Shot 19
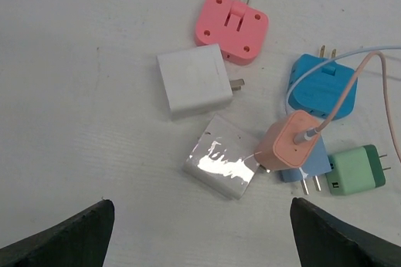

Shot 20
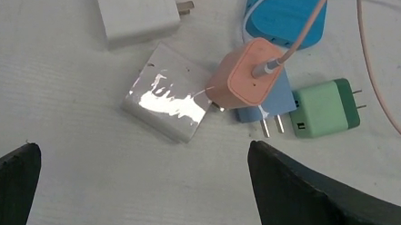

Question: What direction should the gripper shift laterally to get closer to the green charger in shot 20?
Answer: right

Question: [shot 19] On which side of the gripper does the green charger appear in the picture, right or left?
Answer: right

